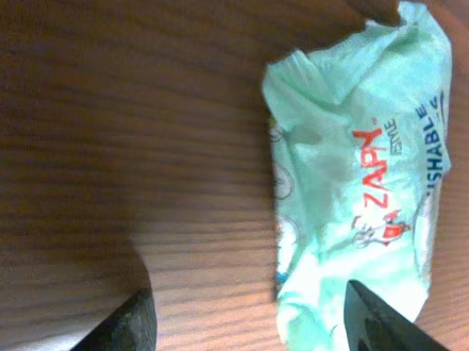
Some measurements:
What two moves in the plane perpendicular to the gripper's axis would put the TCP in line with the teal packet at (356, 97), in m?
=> Right 0.035 meters / up 0.053 meters
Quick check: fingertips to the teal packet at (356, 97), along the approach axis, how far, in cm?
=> 3.6 centimeters
